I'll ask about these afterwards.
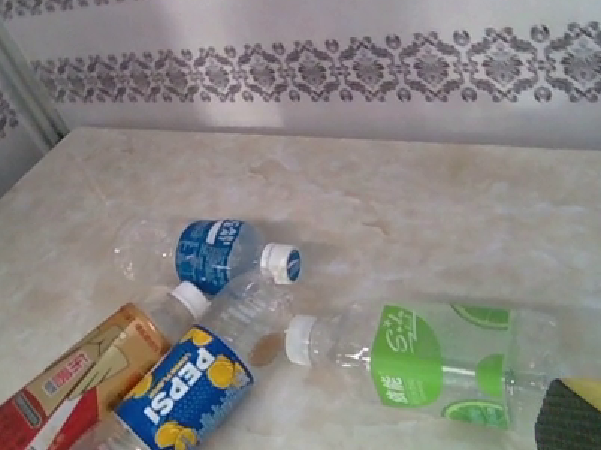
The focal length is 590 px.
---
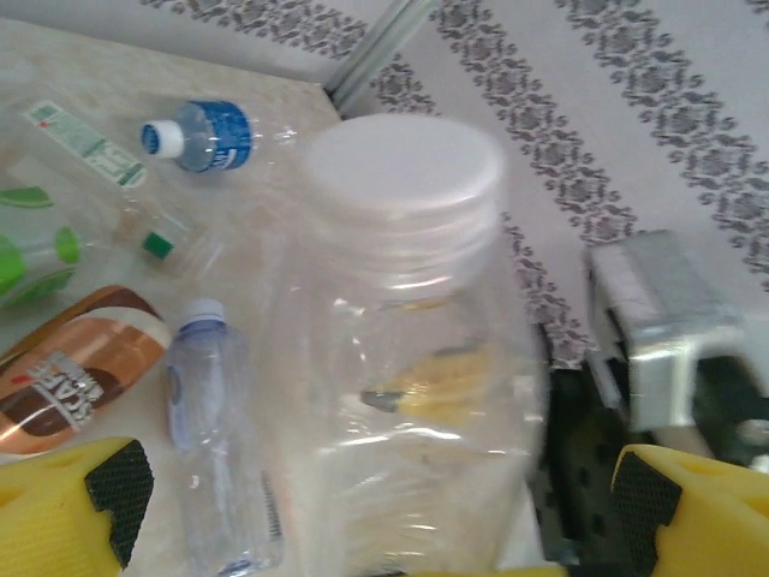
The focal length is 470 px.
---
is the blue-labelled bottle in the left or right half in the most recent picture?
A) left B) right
A
